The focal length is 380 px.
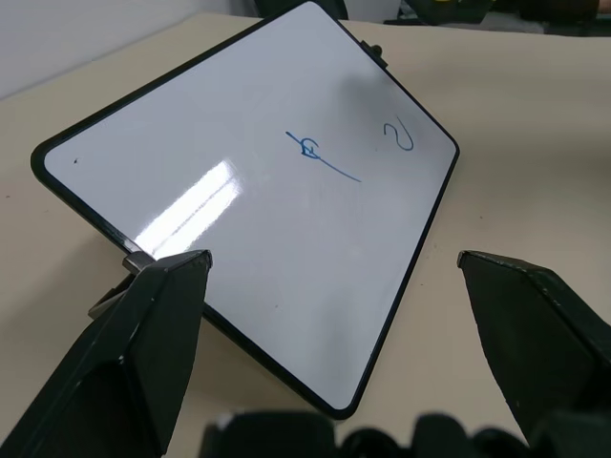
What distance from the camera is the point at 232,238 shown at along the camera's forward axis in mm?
200

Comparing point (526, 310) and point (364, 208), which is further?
point (364, 208)

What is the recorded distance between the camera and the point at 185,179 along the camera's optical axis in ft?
0.652

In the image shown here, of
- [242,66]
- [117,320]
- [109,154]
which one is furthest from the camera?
[242,66]

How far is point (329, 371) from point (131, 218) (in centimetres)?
12.7

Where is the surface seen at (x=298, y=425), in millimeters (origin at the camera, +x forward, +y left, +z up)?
(49, 1, -26)

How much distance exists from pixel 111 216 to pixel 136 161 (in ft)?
0.109

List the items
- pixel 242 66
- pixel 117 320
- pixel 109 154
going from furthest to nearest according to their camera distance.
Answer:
pixel 242 66 > pixel 109 154 > pixel 117 320

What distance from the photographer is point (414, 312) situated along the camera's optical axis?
244 millimetres

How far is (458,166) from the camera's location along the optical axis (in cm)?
35.2

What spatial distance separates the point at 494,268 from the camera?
3.42 inches

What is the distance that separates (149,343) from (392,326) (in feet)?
0.640

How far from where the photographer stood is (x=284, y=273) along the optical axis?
208mm

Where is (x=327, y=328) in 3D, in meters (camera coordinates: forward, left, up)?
(0.209, -0.012, -0.054)

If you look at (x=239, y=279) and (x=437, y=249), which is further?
(x=437, y=249)

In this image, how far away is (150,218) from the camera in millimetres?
181

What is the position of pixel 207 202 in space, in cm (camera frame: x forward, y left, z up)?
(20.0, 5.3, 1.6)

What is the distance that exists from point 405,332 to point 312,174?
0.118m

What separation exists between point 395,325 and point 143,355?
19.8 centimetres

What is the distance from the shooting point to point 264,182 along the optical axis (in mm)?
225

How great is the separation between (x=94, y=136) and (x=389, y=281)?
189 millimetres

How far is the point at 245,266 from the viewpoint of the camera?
197mm

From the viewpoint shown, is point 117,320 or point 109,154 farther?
point 109,154
